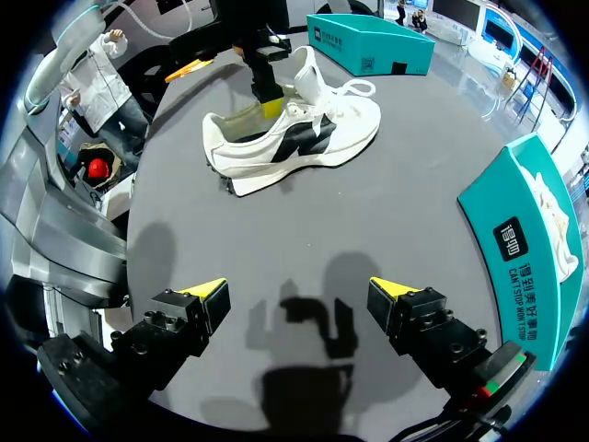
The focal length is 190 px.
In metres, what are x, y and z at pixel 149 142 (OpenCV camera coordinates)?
(-0.419, -0.196, 0.406)

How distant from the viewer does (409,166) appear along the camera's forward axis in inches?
11.26

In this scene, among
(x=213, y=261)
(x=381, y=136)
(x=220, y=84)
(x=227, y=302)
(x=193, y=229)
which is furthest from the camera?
(x=220, y=84)

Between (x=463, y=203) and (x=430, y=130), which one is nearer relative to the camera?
(x=463, y=203)

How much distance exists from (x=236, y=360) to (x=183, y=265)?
16.0cm

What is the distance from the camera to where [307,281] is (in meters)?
0.232

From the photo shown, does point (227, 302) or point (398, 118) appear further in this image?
point (398, 118)

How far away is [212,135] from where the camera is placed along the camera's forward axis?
0.215m

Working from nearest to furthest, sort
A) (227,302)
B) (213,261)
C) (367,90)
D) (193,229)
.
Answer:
(227,302), (213,261), (193,229), (367,90)

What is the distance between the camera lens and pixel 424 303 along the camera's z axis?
0.063m

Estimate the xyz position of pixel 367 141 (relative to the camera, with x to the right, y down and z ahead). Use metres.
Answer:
(0.111, -0.114, 0.287)

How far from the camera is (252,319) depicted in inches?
8.54

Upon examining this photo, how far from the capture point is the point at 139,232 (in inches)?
11.38

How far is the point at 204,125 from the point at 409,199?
0.307 metres

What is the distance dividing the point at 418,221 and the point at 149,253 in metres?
0.444

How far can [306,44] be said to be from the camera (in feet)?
1.881

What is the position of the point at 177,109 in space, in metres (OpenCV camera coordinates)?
(-0.374, -0.317, 0.456)

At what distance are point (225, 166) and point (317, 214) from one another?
0.465ft

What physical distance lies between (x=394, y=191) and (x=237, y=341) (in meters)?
0.306

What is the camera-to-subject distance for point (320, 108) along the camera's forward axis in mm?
227

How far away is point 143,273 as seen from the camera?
0.253m

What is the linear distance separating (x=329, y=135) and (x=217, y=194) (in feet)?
0.647

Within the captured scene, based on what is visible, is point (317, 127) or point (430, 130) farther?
point (430, 130)
